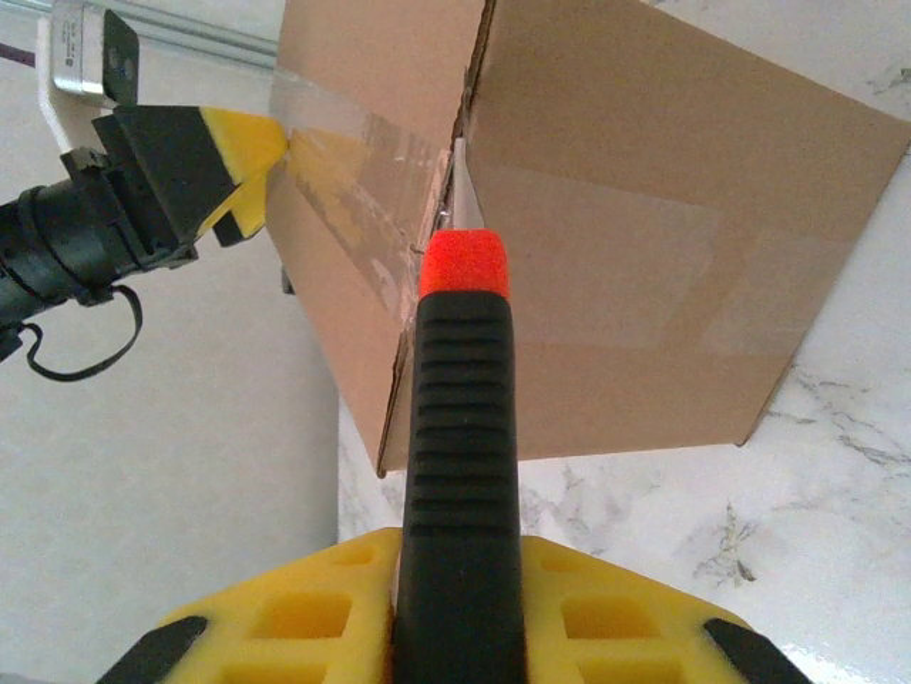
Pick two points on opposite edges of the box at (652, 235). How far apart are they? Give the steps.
Real span ≈ 25.3 cm
Opposite edges: (272, 235), (857, 235)
Span in the image = 857 - 272 = 585 px
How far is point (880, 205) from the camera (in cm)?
19.4
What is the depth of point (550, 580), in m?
0.072
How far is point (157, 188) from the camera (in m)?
0.244
